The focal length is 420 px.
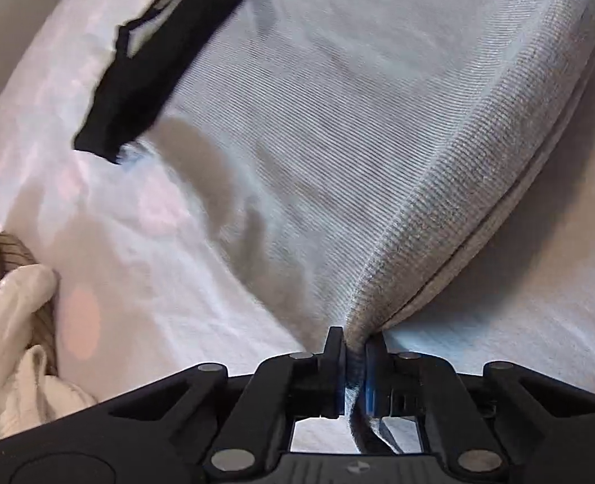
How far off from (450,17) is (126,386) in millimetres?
337

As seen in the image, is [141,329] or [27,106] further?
[27,106]

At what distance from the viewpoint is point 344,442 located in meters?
0.189

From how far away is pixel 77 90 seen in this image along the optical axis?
49.8 cm

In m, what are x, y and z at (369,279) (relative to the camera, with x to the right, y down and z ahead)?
(0.023, 0.012, 0.130)

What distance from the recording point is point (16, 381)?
321 mm

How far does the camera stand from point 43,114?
0.568m

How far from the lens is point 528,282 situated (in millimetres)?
160

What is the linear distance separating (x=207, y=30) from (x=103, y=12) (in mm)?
390

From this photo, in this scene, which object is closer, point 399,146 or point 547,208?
point 547,208

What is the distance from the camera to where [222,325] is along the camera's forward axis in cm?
24.7

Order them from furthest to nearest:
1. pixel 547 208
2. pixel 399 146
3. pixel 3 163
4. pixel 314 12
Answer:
pixel 3 163
pixel 314 12
pixel 399 146
pixel 547 208

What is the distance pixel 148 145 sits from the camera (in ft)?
1.082

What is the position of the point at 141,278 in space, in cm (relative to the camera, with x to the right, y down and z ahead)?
(-12.0, 2.7, 30.3)

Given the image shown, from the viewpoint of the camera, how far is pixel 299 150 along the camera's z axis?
0.247m

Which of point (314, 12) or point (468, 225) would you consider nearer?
point (468, 225)

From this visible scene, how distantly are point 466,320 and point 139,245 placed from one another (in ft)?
0.815

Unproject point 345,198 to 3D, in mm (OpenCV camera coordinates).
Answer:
(25, -23, 219)

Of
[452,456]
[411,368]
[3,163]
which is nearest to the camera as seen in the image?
[452,456]

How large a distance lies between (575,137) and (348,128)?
12.4 centimetres

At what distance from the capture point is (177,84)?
0.352 m

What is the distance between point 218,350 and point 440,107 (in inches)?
7.42

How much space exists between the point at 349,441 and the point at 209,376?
125 mm
